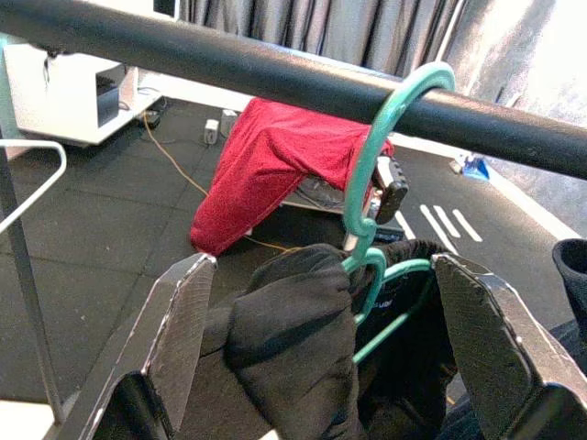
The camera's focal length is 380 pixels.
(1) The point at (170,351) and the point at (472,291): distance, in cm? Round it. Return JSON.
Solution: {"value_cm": 7}
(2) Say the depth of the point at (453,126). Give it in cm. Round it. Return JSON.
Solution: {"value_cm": 14}
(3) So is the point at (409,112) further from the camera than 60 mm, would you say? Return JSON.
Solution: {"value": true}
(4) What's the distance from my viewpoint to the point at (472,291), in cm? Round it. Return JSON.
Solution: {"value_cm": 9}
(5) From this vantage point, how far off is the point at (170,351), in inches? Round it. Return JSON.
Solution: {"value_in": 3}
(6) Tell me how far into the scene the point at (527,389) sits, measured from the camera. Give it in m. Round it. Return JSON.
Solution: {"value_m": 0.07}
